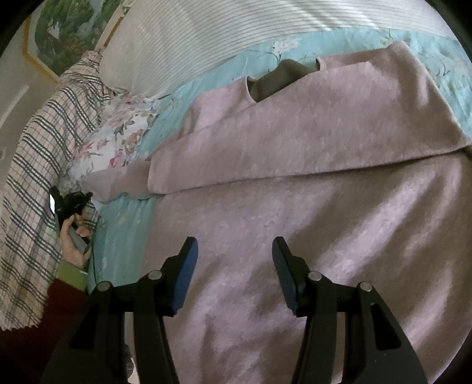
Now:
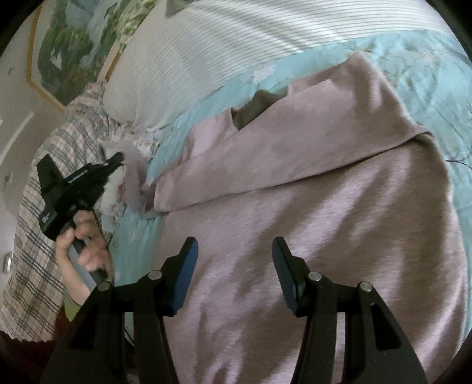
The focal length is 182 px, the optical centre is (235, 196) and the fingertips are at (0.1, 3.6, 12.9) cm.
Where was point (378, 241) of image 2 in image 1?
[431, 260]
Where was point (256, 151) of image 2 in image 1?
[281, 130]
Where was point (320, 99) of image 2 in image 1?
[360, 81]
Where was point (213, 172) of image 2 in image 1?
[224, 150]
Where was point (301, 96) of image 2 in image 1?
[337, 73]
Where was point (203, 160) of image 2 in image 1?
[211, 135]
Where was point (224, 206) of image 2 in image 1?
[238, 193]
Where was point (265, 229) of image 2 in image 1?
[297, 230]
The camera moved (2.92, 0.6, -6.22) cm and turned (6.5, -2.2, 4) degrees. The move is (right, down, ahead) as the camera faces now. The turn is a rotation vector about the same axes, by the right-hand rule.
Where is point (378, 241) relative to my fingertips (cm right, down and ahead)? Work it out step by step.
Same point in image 1: (431, 260)
Lens distortion: too large to triangulate
Depth by eye ≈ 12.1 cm
Right of the camera ≈ 12.8 cm
Down from the camera ≈ 4.1 cm
Offset = (right, down, depth) − fingertips = (12.8, 4.1, 12.1) − (0.1, 3.6, 12.9) = (12.7, 0.5, -0.8) cm
Between the fingers? no
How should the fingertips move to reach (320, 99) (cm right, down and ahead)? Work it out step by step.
Same point in image 1: (360, 81)
Lens distortion: too large to triangulate
Depth by eye ≈ 23.8 cm
Right of the camera ≈ 13.7 cm
Down from the camera ≈ -15.5 cm
Offset = (right, down, depth) − fingertips = (13.7, -15.5, 23.8) − (0.1, 3.6, 12.9) = (13.6, -19.1, 10.9) cm
Between the fingers? no
